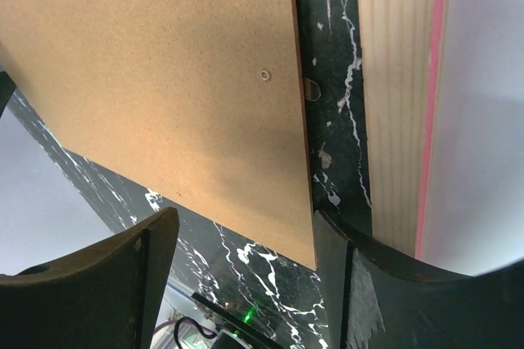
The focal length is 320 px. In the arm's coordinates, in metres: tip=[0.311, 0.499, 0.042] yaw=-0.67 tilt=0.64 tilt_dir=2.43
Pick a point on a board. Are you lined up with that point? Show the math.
Board: pixel (158, 81)
Where the gripper would land if lowered straight down: (265, 191)
Gap right in the picture ≈ -0.062 m
Gap up in the picture ≈ 0.041 m
Picture right, in the arm's axes = (cos(yaw), sin(yaw)) = (cos(-0.67), sin(-0.67)) = (0.784, -0.621)
Picture up, in the arm's axes = (-sin(yaw), cos(yaw)) = (0.621, 0.784)
Move = gap right × picture right + gap up × picture up = -0.062 × (0.784, -0.621) + 0.041 × (0.621, 0.784) = (-0.023, 0.071) m
Target = tip + move = (0.311, 0.499) + (-0.023, 0.071) = (0.288, 0.570) m
Length of the move = √((-0.023)² + 0.071²) = 0.075 m
Lined up (within 0.02 m)? 0.075 ≥ 0.02, so no
